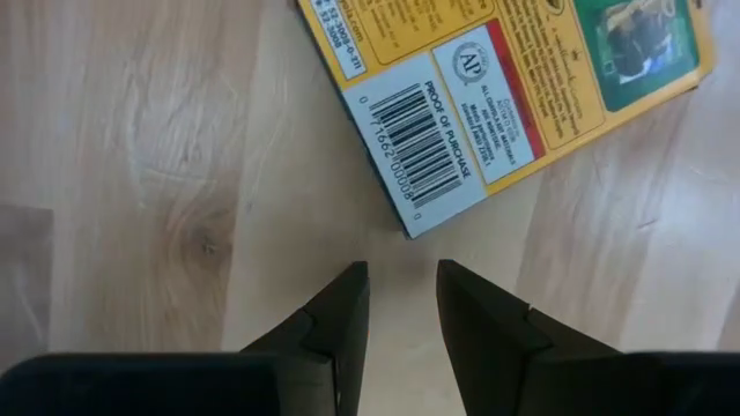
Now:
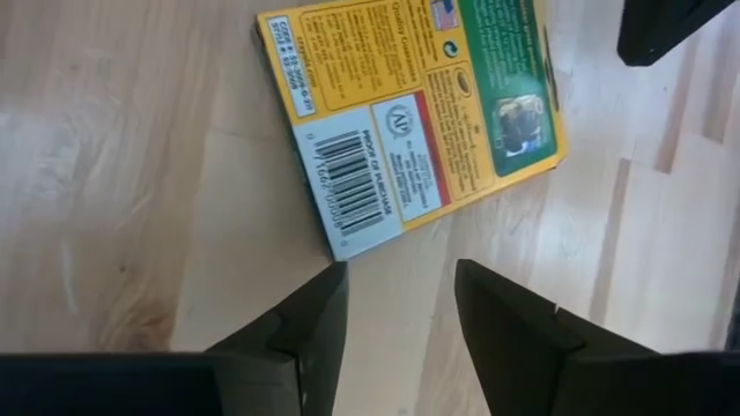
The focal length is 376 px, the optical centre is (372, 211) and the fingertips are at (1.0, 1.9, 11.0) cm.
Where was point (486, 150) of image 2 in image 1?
[590, 81]
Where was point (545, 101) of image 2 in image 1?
out of view
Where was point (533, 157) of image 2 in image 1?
[661, 79]
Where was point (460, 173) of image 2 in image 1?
[556, 115]
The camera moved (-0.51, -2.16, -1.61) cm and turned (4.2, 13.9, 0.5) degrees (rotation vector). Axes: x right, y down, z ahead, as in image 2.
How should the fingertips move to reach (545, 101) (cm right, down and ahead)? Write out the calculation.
In image 1: out of view, so can't triangulate
Estimated depth ≈ 13.8 cm
Right of the camera = (x - centre x) * depth / focal length = (545 - 372) * 13.8 / 376 = 6.3 cm
Down from the camera = (y - centre y) * depth / focal length = (101 - 211) * 13.8 / 376 = -4.0 cm
Offset = (right, down, depth) - fingertips = (6.3, -4.0, 13.8) - (1.0, 1.9, 11.0) = (5.3, -5.9, 2.8) cm
Is that point where the fingertips would close? no
